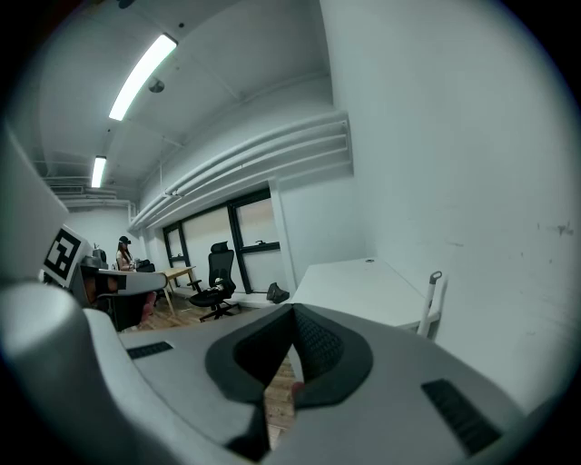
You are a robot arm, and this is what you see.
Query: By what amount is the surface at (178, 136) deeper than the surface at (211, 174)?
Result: ~35 centimeters.
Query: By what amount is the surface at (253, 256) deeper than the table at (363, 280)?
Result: ~159 centimeters.
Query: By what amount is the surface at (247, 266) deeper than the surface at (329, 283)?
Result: ~160 centimeters.
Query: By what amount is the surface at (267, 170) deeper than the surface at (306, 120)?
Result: ~75 centimeters.
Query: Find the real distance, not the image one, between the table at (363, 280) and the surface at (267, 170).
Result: ~174 centimeters.
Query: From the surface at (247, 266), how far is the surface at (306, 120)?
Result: ~231 centimeters.
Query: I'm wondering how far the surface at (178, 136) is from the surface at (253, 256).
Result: ~297 centimeters.
